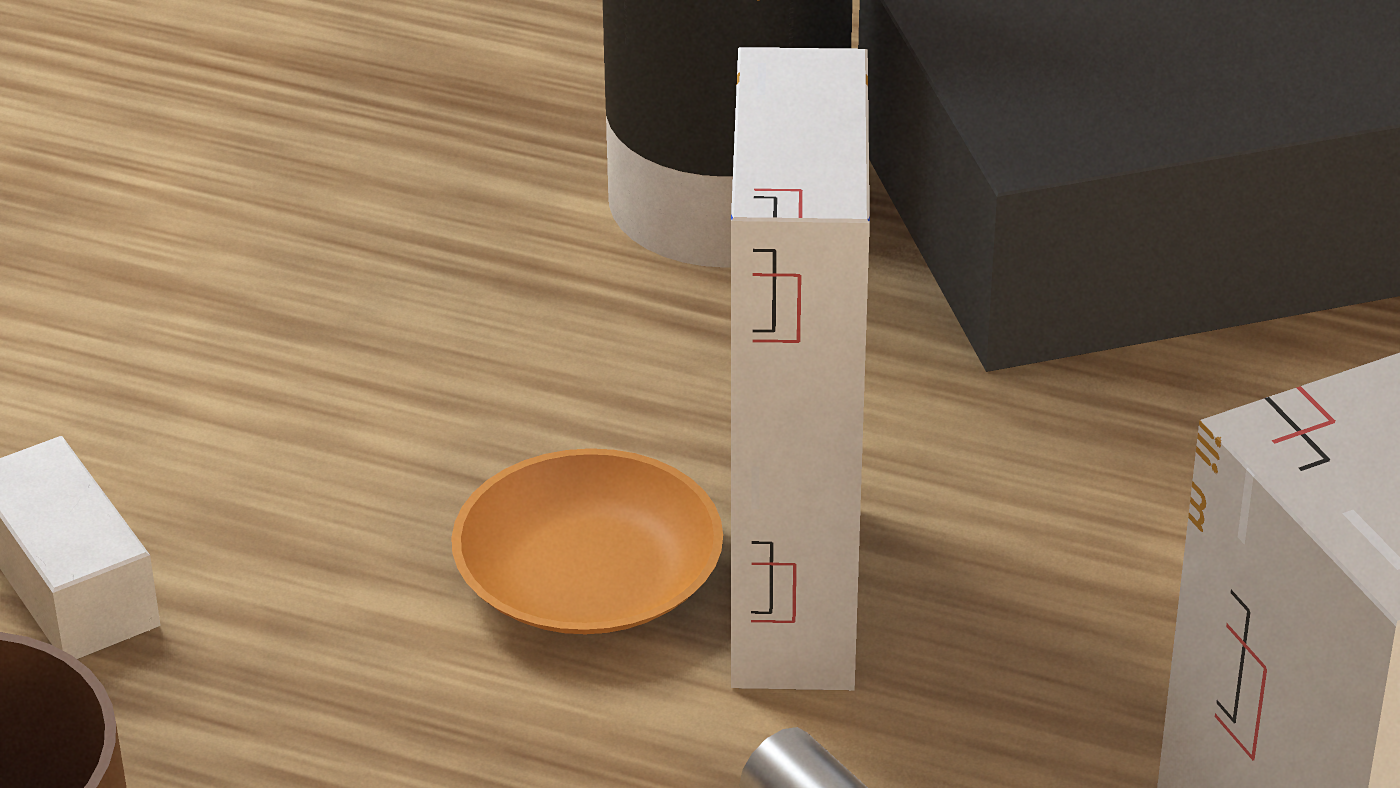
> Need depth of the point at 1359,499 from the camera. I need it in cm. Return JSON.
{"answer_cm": 83.0}
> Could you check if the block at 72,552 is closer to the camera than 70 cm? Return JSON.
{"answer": false}
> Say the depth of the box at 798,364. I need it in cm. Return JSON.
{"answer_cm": 95.3}
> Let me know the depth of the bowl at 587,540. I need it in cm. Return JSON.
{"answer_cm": 108.3}
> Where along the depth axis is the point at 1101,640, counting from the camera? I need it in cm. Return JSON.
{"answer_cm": 105.2}
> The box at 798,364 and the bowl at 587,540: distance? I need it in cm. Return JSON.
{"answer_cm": 15.6}
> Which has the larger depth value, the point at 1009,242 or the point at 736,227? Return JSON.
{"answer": "point at 1009,242"}
